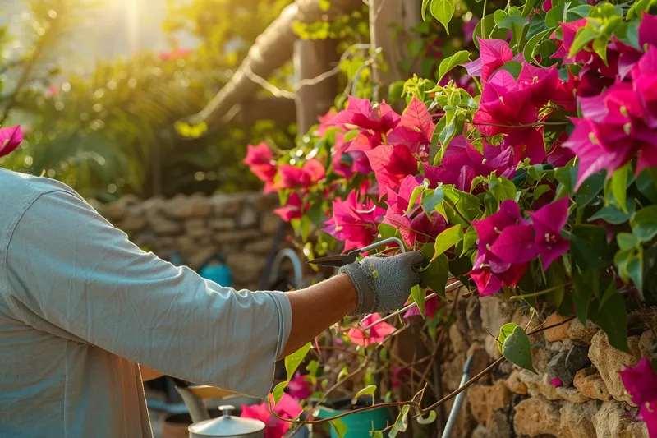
the gray gardening glove at column 383, row 281 to the watering can lid at column 226, row 426 straight line: 0.6m.
closer: the watering can lid or the pruning shears: The pruning shears.
